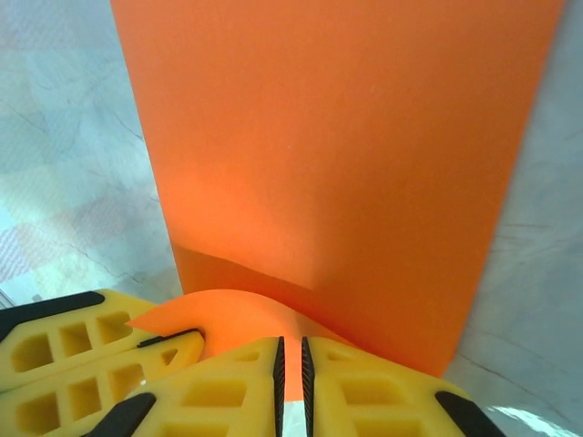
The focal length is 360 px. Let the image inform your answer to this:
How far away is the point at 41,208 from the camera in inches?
8.57

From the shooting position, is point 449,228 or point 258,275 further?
point 258,275

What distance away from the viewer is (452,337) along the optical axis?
7.5 cm

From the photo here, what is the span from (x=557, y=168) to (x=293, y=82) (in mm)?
50

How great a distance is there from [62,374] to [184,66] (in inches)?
3.84

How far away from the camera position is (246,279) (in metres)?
0.111

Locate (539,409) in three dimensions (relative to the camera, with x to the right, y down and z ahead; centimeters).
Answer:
(4.9, 3.7, 6.9)

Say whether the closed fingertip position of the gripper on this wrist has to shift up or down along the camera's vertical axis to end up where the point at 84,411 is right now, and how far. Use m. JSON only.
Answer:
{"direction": "down", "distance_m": 0.023}

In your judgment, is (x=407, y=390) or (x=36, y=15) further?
(x=36, y=15)

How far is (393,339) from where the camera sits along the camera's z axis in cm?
8.4

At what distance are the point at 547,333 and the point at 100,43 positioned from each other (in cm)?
14.2

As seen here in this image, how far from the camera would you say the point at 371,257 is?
7.9 cm

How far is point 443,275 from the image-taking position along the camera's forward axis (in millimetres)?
71

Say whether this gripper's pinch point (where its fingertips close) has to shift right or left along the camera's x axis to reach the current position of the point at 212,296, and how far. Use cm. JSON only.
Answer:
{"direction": "left", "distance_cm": 2.5}

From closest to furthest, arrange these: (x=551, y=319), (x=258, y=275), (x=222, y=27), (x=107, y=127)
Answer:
(x=551, y=319) → (x=222, y=27) → (x=258, y=275) → (x=107, y=127)

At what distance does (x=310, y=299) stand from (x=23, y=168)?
0.208 m

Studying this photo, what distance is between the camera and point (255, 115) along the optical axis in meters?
0.085

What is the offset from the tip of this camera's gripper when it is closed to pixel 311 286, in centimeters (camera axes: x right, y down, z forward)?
(0.5, -1.8, 0.1)

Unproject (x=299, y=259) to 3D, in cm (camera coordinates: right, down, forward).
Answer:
(0.3, 1.0, 9.3)

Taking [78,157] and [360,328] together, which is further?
[78,157]

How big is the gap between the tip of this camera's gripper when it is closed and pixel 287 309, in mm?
12

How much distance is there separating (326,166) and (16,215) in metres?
0.278

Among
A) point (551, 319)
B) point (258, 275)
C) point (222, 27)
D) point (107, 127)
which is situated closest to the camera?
point (551, 319)

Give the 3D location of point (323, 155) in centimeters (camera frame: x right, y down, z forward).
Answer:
(0.8, -1.4, 7.7)

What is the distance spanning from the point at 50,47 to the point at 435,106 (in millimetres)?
148

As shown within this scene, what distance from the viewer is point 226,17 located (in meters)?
0.080

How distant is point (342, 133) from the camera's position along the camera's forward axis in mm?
73
